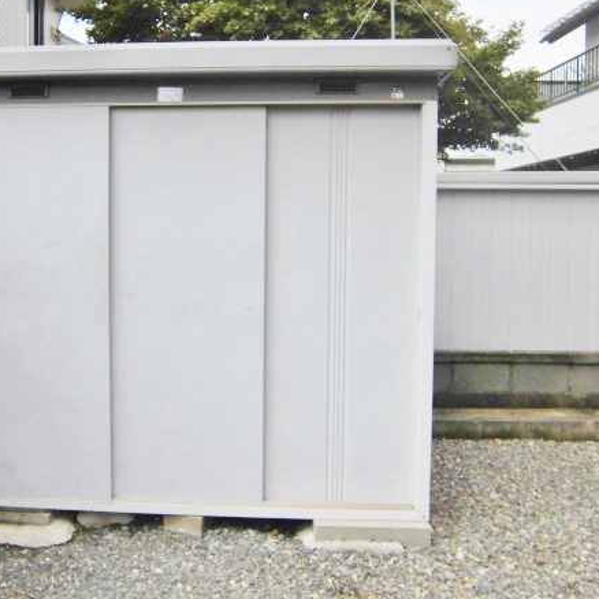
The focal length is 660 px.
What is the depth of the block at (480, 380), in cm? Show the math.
Edges: (452, 378), (509, 378)
Physical size ≈ 39.5 cm
Apparent size = 509 - 452 = 57 px
Distance from the camera = focal length × physical size / apparent size = 660 × 39.5 / 57 = 457.4 cm
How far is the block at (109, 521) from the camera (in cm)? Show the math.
Edges: (76, 519), (134, 519)
Physical size ≈ 28.4 cm
Apparent size = 134 - 76 = 58 px
Distance from the camera = focal length × physical size / apparent size = 660 × 28.4 / 58 = 323.2 cm
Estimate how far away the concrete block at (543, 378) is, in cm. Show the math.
Edges: (511, 378), (568, 378)
Physical size ≈ 40.0 cm
Apparent size = 568 - 511 = 57 px
Distance from the camera = focal length × physical size / apparent size = 660 × 40.0 / 57 = 463.2 cm
